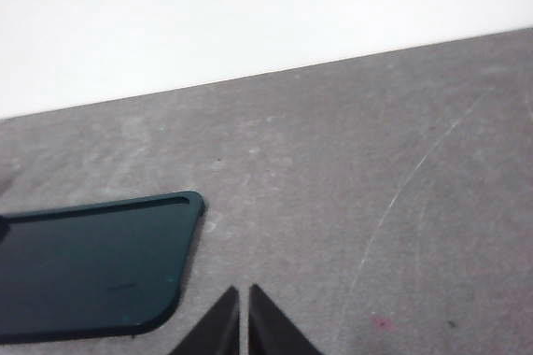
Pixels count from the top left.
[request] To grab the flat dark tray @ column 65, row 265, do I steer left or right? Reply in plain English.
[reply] Left, no doubt.
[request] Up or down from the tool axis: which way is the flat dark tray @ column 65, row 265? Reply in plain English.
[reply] It's down in the gripper's frame.
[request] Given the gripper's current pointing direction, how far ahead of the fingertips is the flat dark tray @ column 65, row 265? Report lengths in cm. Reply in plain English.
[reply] Still 20.5 centimetres.
